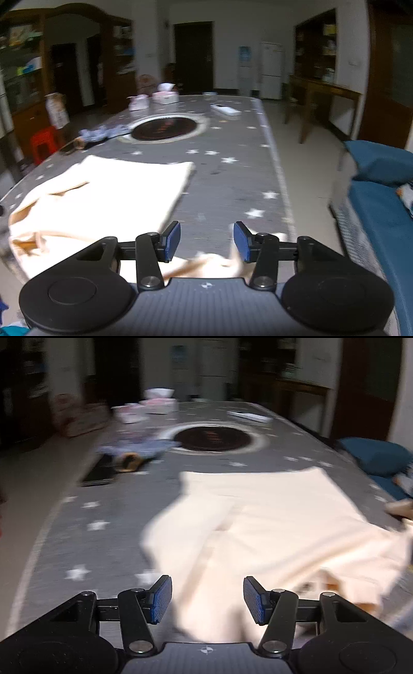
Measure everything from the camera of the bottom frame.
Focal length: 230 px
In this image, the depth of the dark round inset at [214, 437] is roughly 0.635 metres.
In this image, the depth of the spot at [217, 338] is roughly 3.724 metres.
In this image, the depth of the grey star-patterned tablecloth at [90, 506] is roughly 0.360 metres.
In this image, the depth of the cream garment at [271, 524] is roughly 0.312 metres.
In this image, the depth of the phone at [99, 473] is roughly 0.442 metres.
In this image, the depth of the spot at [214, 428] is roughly 0.708 metres.
